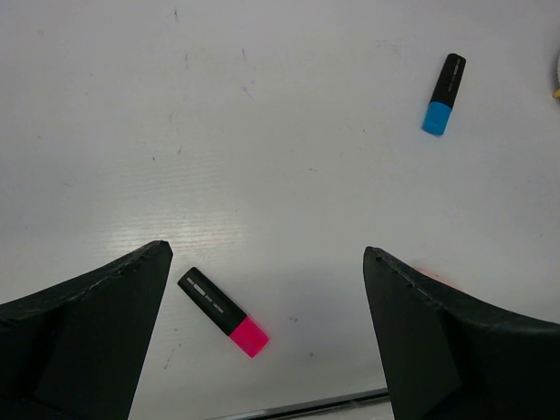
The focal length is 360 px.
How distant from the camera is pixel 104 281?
98mm

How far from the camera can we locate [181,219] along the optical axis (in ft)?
1.204

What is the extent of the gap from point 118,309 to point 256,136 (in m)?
0.307

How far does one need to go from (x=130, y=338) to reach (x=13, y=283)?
0.304 meters

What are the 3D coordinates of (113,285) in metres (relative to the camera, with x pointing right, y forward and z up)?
(-0.048, 0.102, -0.022)

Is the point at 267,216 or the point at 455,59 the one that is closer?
the point at 267,216

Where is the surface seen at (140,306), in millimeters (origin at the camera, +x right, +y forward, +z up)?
(-48, 122, -33)

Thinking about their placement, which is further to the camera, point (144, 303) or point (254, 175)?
point (254, 175)

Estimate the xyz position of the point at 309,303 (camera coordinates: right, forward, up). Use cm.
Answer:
(3.1, 37.2, -9.8)

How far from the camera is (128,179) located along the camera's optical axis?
36.5 cm

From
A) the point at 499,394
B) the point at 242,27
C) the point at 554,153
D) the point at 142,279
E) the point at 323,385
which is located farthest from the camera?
the point at 554,153

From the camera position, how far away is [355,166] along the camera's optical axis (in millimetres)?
401

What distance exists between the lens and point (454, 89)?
0.418m

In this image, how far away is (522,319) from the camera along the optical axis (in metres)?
0.074

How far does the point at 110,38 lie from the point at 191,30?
0.087 metres

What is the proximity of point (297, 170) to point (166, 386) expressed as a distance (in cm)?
25.4

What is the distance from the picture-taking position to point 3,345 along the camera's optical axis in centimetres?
6.2

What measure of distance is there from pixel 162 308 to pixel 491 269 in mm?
362

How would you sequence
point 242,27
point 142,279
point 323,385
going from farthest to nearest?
point 242,27 → point 323,385 → point 142,279

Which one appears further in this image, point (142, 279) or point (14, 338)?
point (142, 279)

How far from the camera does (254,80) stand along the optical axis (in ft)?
1.312

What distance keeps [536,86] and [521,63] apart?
35 millimetres

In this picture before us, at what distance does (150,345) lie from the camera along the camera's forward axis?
0.346 meters
